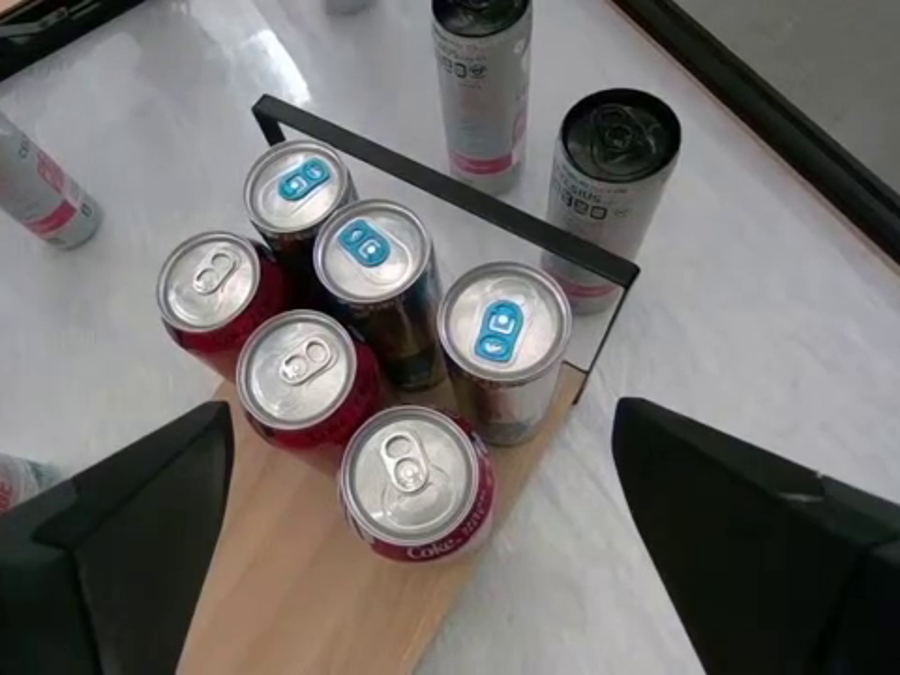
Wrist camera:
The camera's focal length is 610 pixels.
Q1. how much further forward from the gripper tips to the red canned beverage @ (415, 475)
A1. Roughly 0.108 metres.

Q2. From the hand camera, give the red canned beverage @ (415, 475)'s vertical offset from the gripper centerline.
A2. 0.078 metres down relative to the gripper axis.

